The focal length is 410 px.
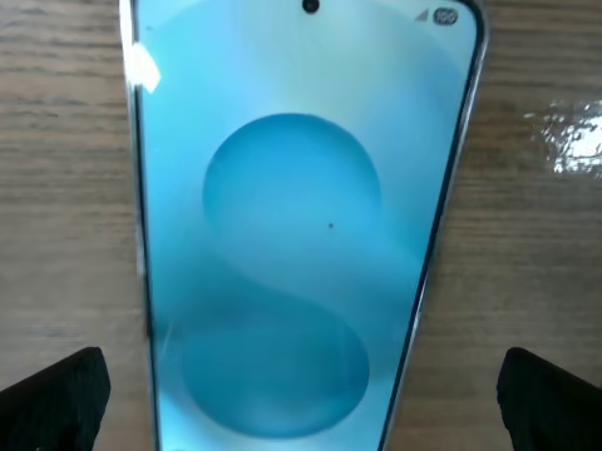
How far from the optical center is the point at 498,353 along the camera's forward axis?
0.403 feet

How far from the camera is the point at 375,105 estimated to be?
8.7 cm

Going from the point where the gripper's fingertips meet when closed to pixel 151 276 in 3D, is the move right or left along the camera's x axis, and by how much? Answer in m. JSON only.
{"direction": "left", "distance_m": 0.038}

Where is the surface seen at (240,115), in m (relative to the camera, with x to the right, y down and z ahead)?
(-0.013, -0.023, 0.087)

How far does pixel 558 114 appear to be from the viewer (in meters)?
0.10

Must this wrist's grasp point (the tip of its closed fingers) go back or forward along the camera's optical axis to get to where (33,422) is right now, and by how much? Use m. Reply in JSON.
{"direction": "back", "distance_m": 0.025}

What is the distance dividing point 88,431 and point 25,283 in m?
0.05

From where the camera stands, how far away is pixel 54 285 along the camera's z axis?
0.11 metres

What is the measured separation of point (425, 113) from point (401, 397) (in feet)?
0.29

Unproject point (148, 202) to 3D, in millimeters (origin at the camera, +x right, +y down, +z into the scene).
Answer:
(-35, -5, 95)

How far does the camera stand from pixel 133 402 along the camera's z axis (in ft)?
0.41

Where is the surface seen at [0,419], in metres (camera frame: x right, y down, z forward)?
(-0.047, 0.030, 0.063)

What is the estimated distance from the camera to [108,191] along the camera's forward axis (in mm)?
100

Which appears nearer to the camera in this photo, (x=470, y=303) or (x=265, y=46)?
(x=265, y=46)

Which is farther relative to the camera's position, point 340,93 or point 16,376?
point 16,376

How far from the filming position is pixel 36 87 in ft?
0.30

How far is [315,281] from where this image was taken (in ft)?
0.34

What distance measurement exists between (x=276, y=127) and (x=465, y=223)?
0.06m

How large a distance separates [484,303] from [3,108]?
132 mm

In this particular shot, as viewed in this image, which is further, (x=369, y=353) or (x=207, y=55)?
(x=369, y=353)

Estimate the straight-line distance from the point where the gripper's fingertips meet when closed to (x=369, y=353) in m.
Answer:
0.03

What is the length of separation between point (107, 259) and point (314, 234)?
5.5 centimetres

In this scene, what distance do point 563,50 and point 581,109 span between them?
0.01 meters

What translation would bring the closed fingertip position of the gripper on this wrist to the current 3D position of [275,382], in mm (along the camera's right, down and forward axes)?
(-8, 10, 18)

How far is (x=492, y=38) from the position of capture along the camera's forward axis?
90 mm
